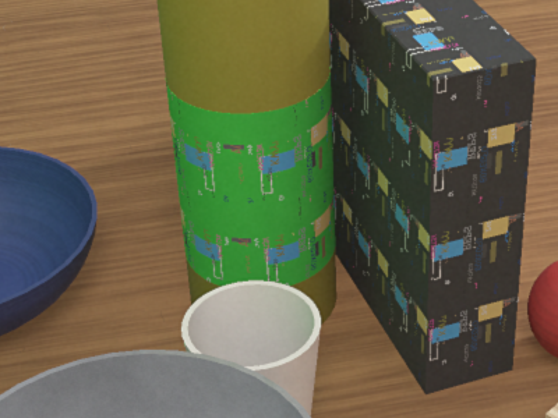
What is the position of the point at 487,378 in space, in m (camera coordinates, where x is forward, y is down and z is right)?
(0.712, 0.094, 0.116)

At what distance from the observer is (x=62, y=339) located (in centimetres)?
75.8

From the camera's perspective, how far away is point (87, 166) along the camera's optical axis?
2.988ft

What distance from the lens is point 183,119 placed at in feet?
2.22

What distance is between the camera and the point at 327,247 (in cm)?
73.4

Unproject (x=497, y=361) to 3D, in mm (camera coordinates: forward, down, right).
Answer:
(707, 84, 120)

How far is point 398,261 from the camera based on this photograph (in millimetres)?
697

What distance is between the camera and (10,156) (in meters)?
0.83

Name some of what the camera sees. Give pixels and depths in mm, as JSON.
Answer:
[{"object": "box", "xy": [424, 149], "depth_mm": 621}]

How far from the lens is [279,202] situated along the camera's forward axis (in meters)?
0.69

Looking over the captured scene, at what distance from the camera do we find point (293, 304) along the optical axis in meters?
0.65
